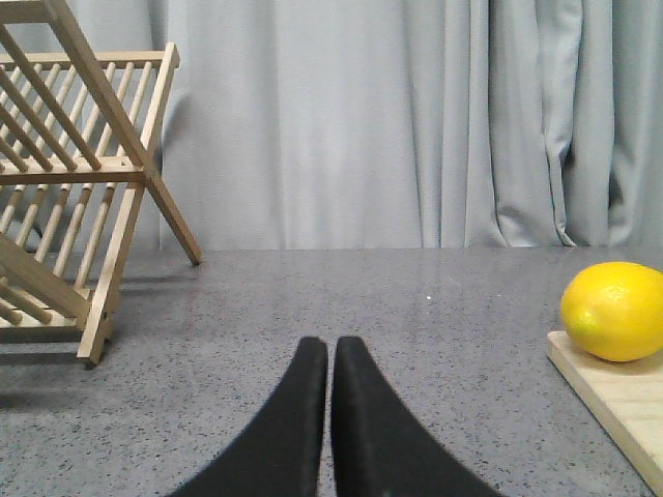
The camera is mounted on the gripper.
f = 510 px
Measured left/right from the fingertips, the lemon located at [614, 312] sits 17.8 cm to the right.
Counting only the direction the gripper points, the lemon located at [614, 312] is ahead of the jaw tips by 18.1 cm.
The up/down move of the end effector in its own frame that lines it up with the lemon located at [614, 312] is 8.9 cm down.
